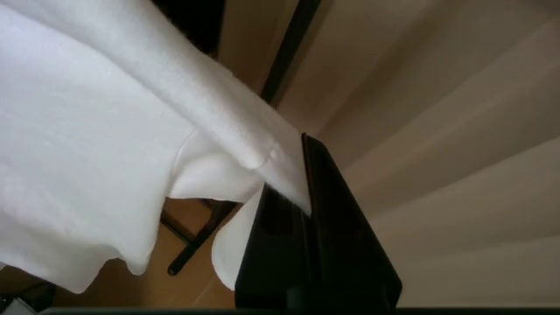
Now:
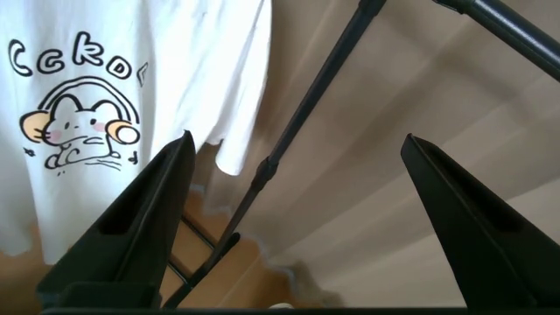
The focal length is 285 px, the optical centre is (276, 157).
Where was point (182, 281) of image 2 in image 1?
[185, 244]
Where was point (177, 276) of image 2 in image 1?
[179, 239]
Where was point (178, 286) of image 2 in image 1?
[182, 249]
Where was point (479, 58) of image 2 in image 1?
out of view
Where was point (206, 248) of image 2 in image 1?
[207, 209]
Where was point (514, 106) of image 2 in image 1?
out of view
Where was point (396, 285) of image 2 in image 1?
[403, 237]
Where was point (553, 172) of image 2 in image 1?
out of view
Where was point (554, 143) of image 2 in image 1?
out of view
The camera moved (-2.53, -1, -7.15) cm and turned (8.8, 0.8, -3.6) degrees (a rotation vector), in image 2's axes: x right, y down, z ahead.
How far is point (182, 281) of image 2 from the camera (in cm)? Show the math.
Match in image 1: (185, 244)
Lens distortion: small
Without the rotation = (185, 244) rotated by (-8.8, -0.8, 3.6) degrees = (168, 289)
Shift in x = 168 − 182 = -14 px
Pixels from centre = 168 − 276 = -108 px
Depth = (focal length × move right − pixels from centre × move ahead) ÷ shift = (285 × (-2.53) − (-108) × (-7.15)) ÷ (-14) = (-721.05 − 772.2) ÷ (-14) = -1493.25 ÷ (-14) = 106.7 cm
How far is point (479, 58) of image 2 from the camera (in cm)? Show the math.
Match in image 1: out of view, so can't triangulate
Estimated depth ≈ 36.7 cm
